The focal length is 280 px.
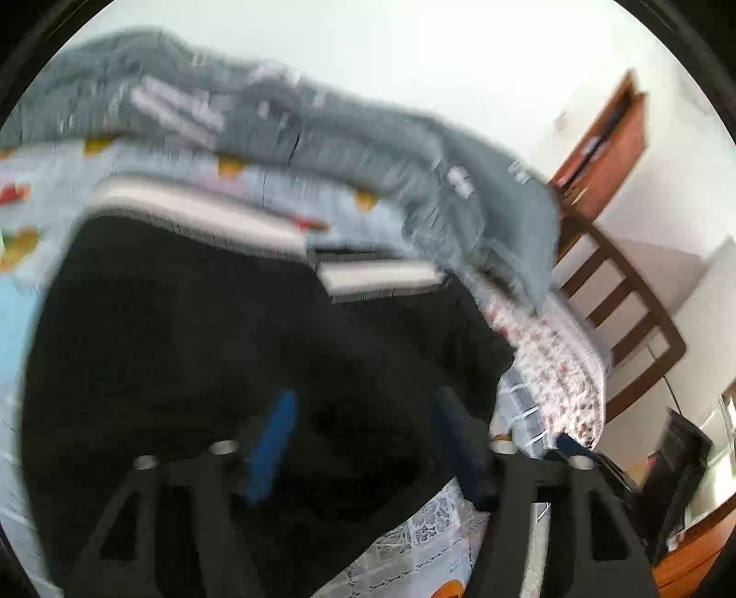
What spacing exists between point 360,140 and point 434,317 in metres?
0.324

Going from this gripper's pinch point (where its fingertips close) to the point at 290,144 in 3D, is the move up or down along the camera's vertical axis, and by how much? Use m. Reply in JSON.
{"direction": "up", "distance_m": 0.300}

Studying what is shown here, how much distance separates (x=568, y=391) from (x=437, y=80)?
2.872ft

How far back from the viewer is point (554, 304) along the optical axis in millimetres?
640

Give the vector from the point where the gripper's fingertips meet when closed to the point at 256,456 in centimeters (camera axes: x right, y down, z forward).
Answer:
(-3.2, 0.6, -5.8)

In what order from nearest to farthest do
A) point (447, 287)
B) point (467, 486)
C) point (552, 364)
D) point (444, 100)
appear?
point (467, 486) < point (447, 287) < point (552, 364) < point (444, 100)

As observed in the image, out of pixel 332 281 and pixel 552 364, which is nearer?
pixel 332 281

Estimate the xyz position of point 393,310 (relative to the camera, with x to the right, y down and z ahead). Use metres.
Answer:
(0.030, -0.008, 0.288)

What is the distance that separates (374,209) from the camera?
1.634ft

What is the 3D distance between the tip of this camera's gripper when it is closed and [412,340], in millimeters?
152

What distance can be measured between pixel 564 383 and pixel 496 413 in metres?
0.290

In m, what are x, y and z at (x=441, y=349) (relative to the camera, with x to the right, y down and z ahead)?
(0.078, 0.032, 0.281)

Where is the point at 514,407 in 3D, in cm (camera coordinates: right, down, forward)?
(18.7, 11.1, 30.6)

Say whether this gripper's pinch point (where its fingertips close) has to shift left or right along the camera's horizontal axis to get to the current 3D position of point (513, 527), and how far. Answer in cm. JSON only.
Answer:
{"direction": "right", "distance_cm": 3.4}

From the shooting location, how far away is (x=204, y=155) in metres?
0.330

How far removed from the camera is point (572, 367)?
492 millimetres

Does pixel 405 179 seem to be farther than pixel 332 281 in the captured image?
Yes

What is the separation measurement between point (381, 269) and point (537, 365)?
0.337 metres

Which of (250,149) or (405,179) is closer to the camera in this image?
(250,149)

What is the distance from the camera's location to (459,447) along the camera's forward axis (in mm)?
82

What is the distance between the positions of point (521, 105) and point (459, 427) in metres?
1.231

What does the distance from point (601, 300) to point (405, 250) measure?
56.4 centimetres

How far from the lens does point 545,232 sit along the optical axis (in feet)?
1.905

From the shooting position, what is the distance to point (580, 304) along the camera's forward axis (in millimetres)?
613

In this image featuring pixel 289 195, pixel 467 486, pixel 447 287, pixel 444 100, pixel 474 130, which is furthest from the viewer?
pixel 474 130

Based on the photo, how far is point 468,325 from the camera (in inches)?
11.67

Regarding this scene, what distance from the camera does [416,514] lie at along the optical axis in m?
0.168
